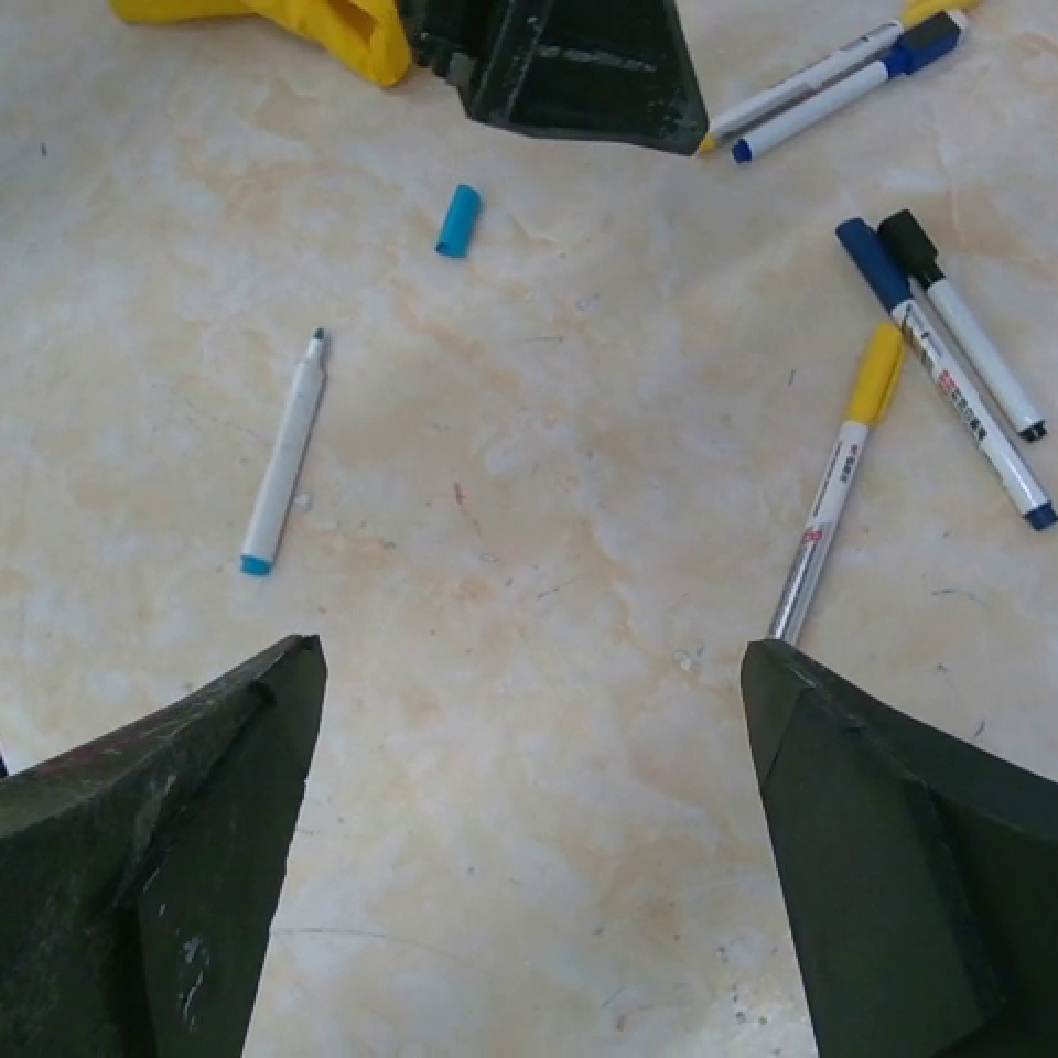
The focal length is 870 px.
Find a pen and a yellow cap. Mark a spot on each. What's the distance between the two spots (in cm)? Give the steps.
Pen: pixel (858, 241), depth ≈ 34.1 cm
Yellow cap: pixel (882, 358), depth ≈ 32.8 cm
Gap in the image plane ≈ 5.0 cm
Depth gap = 34.1 − 32.8 = 1.3 cm
Total distance = √(gap in the image plane² + depth gap²) = √(5.0² + 1.3²) = 5.2 cm
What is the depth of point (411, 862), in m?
0.32
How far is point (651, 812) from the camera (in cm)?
31.2
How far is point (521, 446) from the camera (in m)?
0.35
